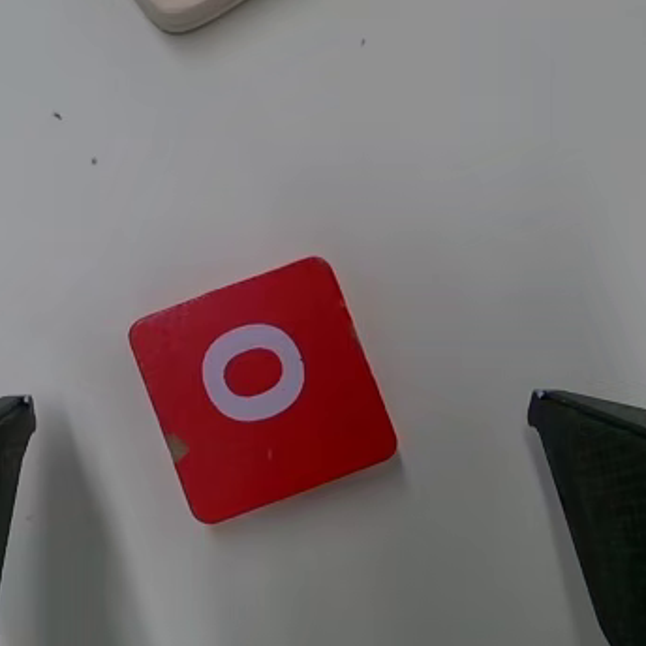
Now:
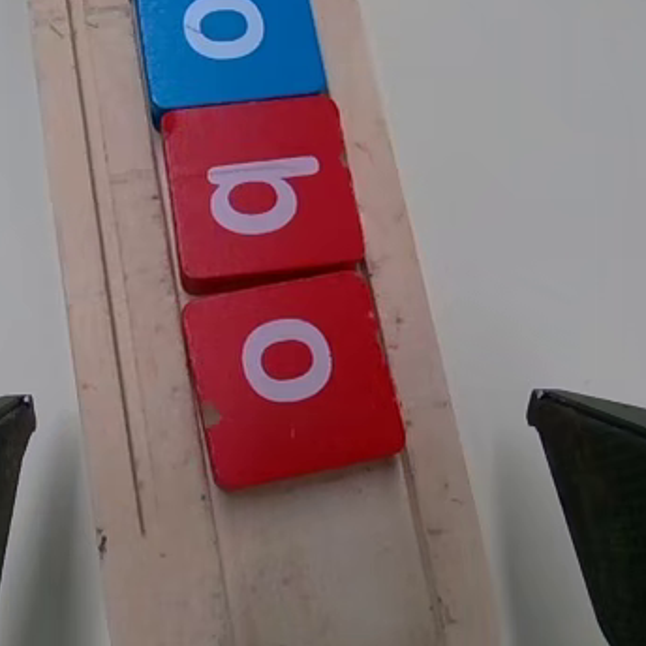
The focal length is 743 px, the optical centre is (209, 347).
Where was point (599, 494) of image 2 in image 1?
on the gripper
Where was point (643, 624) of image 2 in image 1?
on the gripper
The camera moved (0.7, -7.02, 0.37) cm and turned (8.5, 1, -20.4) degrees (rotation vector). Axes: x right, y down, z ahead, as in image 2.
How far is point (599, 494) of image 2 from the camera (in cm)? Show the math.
Same point in image 1: it moves with the camera, so can't triangulate
Depth by eye: about 8.6 cm
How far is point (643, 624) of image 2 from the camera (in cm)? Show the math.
Same point in image 1: it moves with the camera, so can't triangulate
Depth by eye: about 7.6 cm
